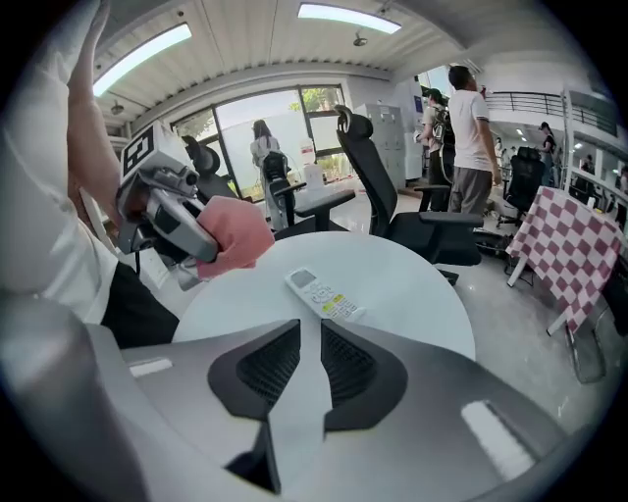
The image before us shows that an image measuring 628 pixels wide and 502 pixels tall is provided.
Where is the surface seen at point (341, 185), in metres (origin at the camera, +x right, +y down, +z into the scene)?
(0.607, -1.250, 2.851)

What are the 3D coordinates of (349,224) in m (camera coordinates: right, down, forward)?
(0.554, -0.340, 2.122)

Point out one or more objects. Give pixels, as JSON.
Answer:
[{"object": "checked drape", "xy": [563, 239]}]

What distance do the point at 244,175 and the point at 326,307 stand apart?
3273mm

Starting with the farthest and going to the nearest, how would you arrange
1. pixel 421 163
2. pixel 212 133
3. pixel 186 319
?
1. pixel 421 163
2. pixel 212 133
3. pixel 186 319

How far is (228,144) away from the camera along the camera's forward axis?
92.61 inches

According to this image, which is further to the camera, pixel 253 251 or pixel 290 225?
pixel 290 225

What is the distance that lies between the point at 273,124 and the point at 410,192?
3211 millimetres

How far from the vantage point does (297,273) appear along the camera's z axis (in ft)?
0.899

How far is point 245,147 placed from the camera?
248.2 centimetres

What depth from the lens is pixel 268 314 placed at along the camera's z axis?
0.222m

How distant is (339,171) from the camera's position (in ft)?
10.394

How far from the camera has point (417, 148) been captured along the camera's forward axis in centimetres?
261.7

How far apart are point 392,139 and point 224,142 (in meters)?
3.402

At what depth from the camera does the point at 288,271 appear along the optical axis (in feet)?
1.005

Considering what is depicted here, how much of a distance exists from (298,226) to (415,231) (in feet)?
2.364

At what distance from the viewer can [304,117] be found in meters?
2.478

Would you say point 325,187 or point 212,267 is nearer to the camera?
point 212,267
